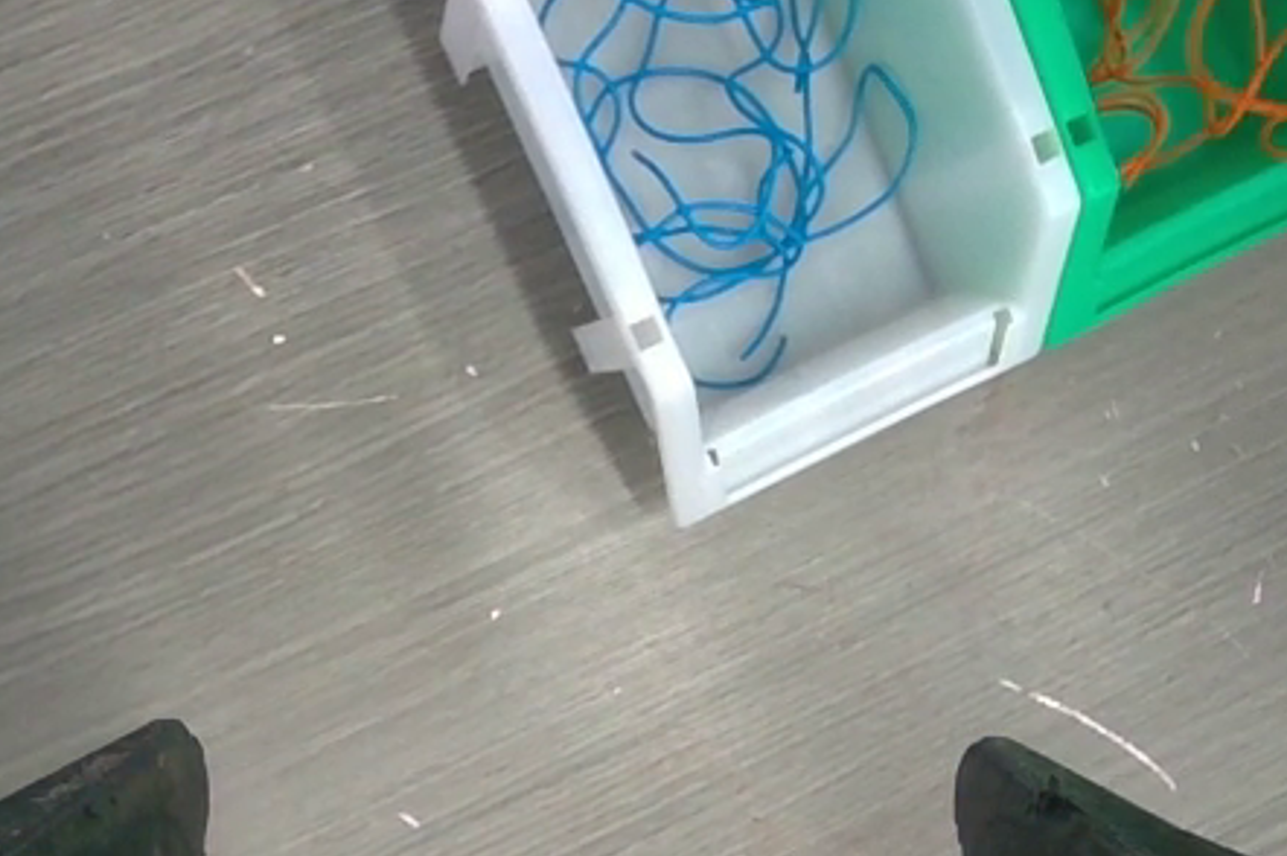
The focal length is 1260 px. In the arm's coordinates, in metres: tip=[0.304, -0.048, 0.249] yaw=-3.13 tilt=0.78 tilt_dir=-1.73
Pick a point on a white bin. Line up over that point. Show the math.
White bin: at (918, 298)
Spot straight below the gripper: (453, 569)
Error right in the picture ≈ 0.143 m
Error up in the picture ≈ 0.083 m
Picture right, in the arm's axes = (cos(yaw), sin(yaw)) = (cos(-3.13), sin(-3.13)) = (-1.000, -0.012)
Picture up, in the arm's axes = (-sin(yaw), cos(yaw)) = (0.012, -1.000)
Move = error right × picture right + error up × picture up = 0.143 × (-1.000, -0.012) + 0.083 × (0.012, -1.000) = (-0.142, -0.085) m
Target = tip + move = (0.304, -0.048) + (-0.142, -0.085) = (0.162, -0.133) m
Distance to move = √((-0.142)² + (-0.085)²) = 0.165 m
Lined up to begin with (within 0.02 m)? 0.165 ≥ 0.02, so no
